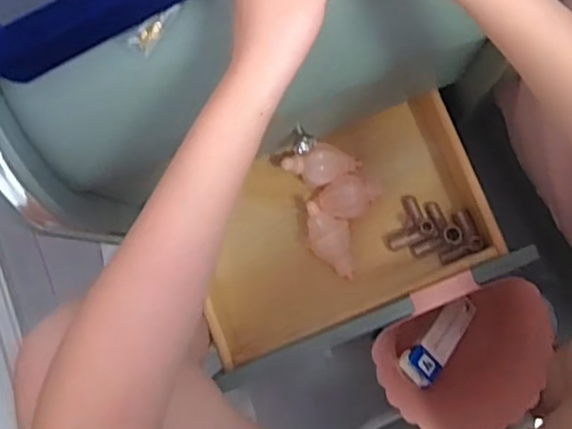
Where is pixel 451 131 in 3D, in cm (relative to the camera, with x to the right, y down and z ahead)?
(19.0, -9.5, 68.4)

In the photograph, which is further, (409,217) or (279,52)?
(409,217)

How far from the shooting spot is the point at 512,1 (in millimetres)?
314

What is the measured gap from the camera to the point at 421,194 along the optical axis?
0.748m

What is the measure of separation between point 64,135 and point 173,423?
231mm

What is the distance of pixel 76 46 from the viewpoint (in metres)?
0.426

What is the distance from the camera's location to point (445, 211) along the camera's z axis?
2.407 feet

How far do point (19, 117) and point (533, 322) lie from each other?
52.0cm

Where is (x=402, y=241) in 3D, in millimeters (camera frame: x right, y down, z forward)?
(140, 31, 725)

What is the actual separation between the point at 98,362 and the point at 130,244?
6.2cm

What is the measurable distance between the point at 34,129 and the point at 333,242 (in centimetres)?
33.9

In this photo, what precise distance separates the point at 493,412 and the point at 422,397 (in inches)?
3.06

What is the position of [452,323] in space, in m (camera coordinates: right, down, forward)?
(0.203, 0.130, 0.739)

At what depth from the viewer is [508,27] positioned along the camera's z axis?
12.58 inches

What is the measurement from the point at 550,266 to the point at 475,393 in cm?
23.0

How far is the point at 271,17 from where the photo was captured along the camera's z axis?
1.154 feet

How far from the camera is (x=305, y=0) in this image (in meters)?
0.351

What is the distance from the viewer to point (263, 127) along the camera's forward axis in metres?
0.355

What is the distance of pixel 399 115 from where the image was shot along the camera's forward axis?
0.770 m

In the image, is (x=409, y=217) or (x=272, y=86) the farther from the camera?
(x=409, y=217)
